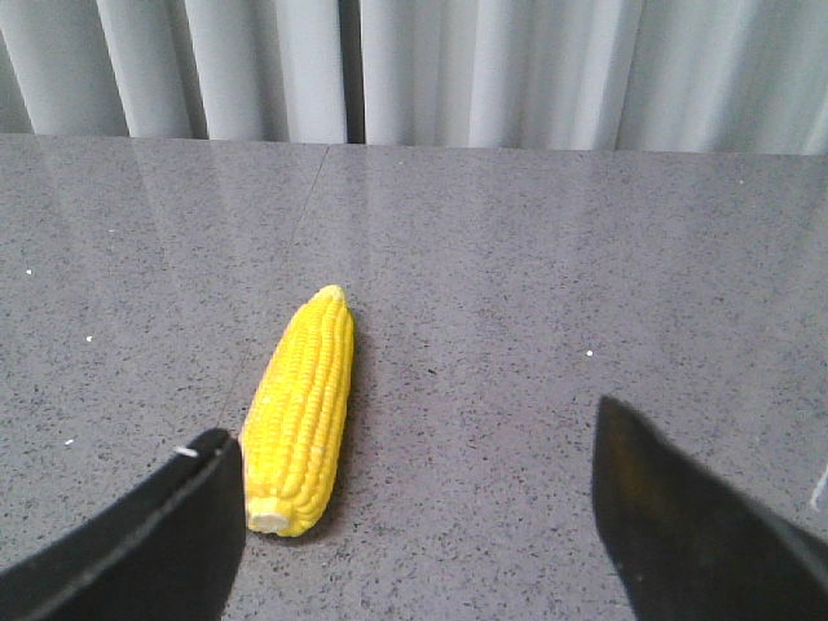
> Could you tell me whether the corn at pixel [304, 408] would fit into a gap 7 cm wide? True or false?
true
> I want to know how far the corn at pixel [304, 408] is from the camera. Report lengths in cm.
~32.0 cm
